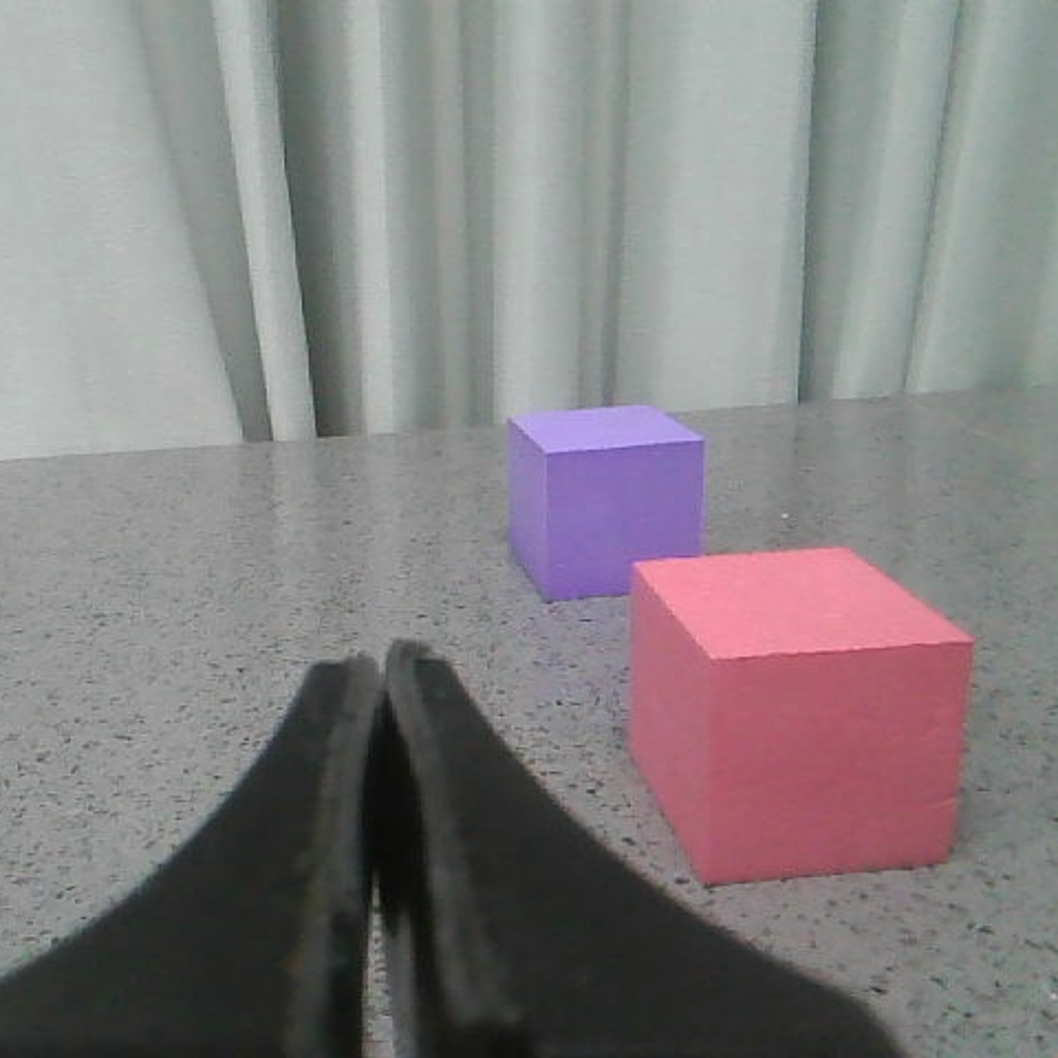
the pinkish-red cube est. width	0.081 m
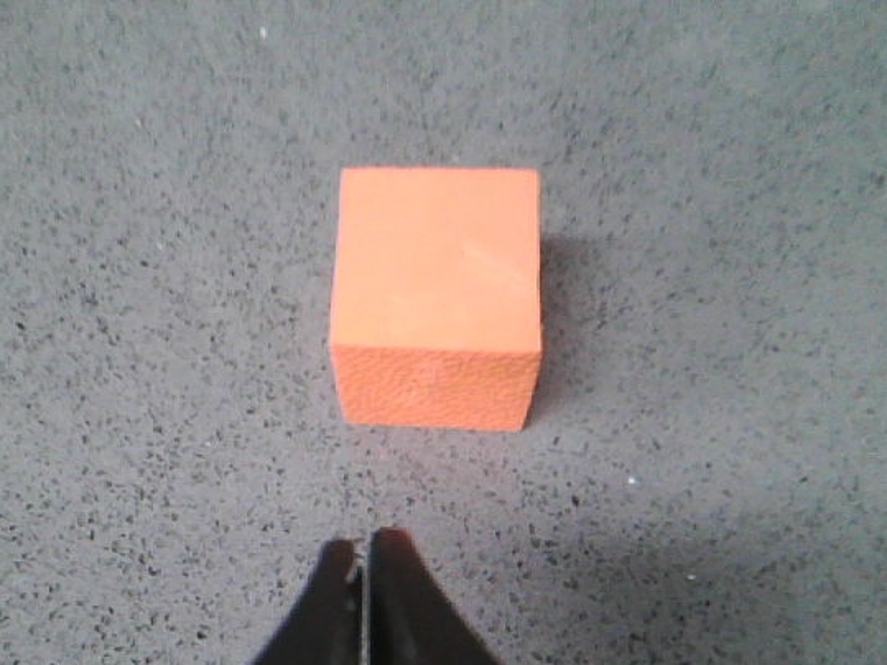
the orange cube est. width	0.057 m
